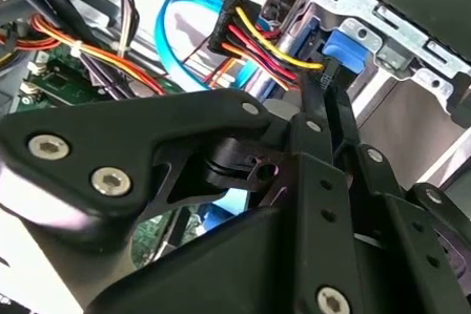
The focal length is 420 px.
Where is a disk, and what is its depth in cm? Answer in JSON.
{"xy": [343, 48], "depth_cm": 15.6}
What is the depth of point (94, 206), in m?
0.065
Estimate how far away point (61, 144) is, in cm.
7.2
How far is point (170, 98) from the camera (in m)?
0.100
